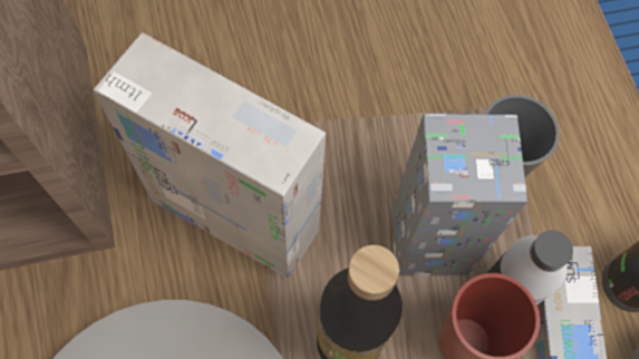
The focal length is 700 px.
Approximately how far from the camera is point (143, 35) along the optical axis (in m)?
0.510

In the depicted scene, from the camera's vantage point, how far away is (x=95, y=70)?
0.736 m

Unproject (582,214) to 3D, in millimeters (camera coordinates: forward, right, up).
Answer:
(686, 266, -35)

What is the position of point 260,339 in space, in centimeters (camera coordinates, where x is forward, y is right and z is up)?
(61.1, -5.2, -14.0)

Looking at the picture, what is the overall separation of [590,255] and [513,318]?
116 mm

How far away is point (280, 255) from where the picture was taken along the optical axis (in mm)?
595

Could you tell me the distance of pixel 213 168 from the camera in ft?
1.625

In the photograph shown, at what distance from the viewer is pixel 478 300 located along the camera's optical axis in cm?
58.8

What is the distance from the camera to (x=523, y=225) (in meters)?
0.677

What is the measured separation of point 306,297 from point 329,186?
0.372 ft

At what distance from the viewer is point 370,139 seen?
71.1 cm

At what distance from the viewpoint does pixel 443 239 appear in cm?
55.4

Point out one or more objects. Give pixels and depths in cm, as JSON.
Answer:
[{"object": "box", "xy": [218, 153], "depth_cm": 47.5}]

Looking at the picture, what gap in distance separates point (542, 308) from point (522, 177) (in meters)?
0.181

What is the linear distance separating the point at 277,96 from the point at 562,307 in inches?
13.81
